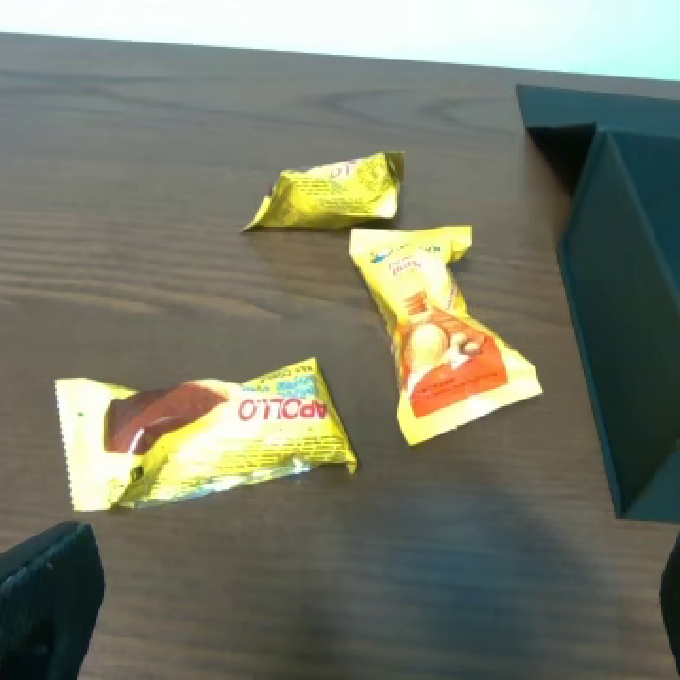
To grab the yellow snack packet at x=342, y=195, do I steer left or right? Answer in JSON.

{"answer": "left"}

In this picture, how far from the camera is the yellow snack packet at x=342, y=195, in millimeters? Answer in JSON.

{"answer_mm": 359}

